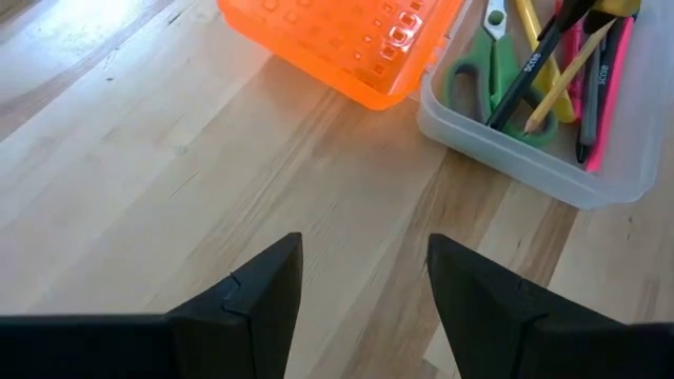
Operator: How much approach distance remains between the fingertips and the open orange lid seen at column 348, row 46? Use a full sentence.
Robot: Moving straight along its axis, the tool tip reaches the level of the open orange lid seen at column 348, row 46 after 0.158 m.
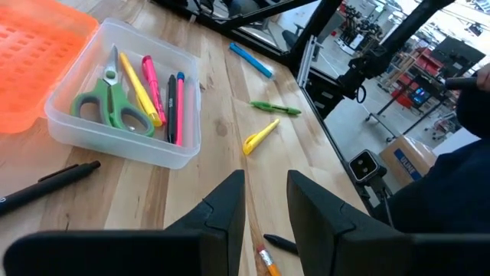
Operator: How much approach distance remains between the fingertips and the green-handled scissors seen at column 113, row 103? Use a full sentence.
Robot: Moving straight along its axis, the tool tip reaches the level of the green-handled scissors seen at column 113, row 103 after 0.161 m.
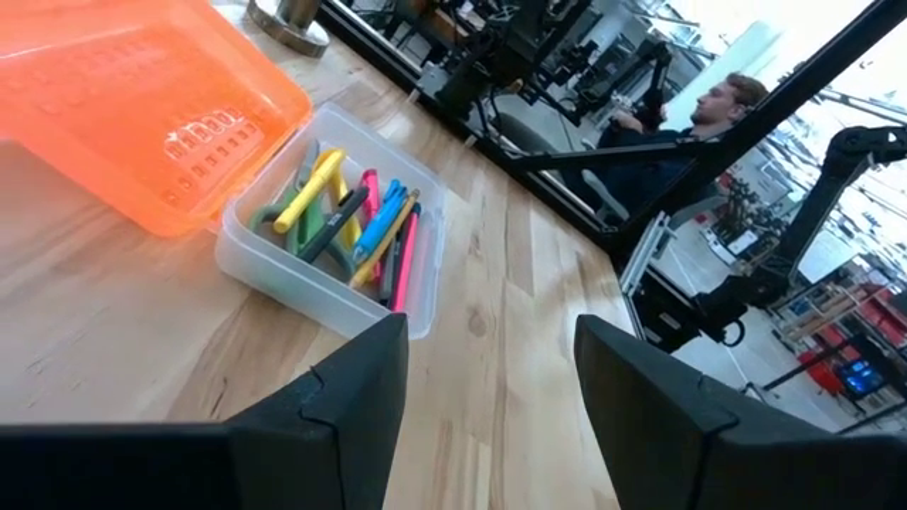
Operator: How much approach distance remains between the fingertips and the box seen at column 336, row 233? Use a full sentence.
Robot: Moving straight along its axis, the tool tip reaches the level of the box seen at column 336, row 233 after 0.195 m.
